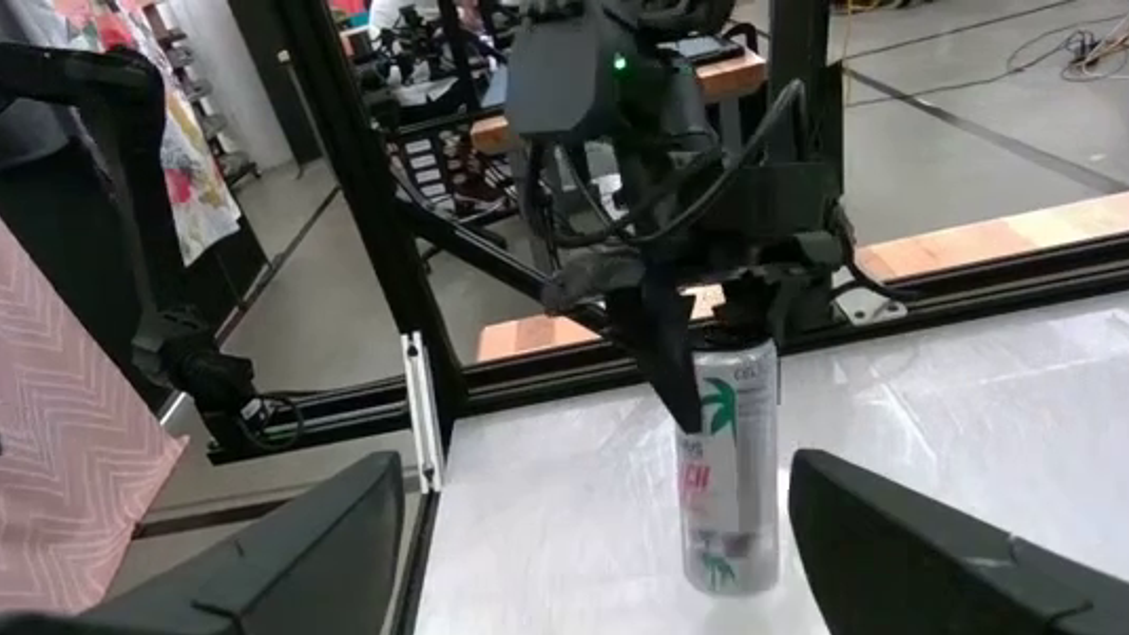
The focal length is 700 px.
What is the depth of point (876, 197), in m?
2.867
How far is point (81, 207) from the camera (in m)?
2.648
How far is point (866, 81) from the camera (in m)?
4.151
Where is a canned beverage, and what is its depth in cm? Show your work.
Location: (726, 456)
Edge pixels: (678, 469), (775, 469)
Size in the image = 775 - 678 = 97 px
Actual size ≈ 5.4 cm
Depth = focal length * actual size / size in the image = 700 * 5.4 / 97 = 39.0 cm
